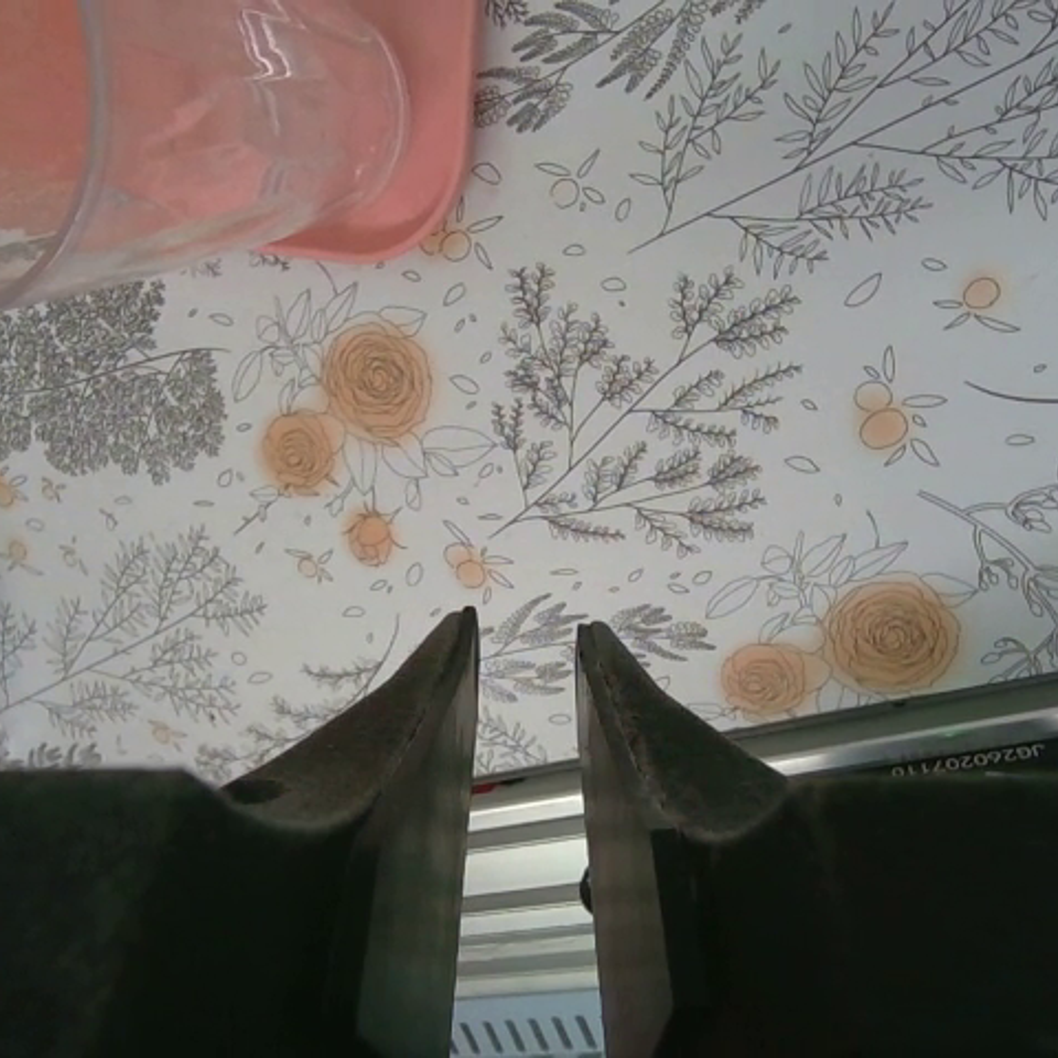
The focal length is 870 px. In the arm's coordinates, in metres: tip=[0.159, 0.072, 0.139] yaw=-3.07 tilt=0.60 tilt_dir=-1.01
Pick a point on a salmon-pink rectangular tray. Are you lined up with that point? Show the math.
Salmon-pink rectangular tray: at (430, 34)
Going straight down, the gripper lands at: (661, 450)
Offset right in the picture ≈ -0.068 m
Offset up in the picture ≈ 0.116 m
Picture right, in the arm's axes = (cos(yaw), sin(yaw)) = (cos(-3.07), sin(-3.07)) = (-0.997, -0.072)
Picture up, in the arm's axes = (-sin(yaw), cos(yaw)) = (0.072, -0.997)
Move = offset right × picture right + offset up × picture up = -0.068 × (-0.997, -0.072) + 0.116 × (0.072, -0.997) = (0.076, -0.111) m
Goal = tip + move = (0.159, 0.072) + (0.076, -0.111) = (0.235, -0.039) m
Length of the move = √(0.076² + (-0.111)²) = 0.135 m
Lined up (within 0.02 m)? 0.135 ≥ 0.02, so no
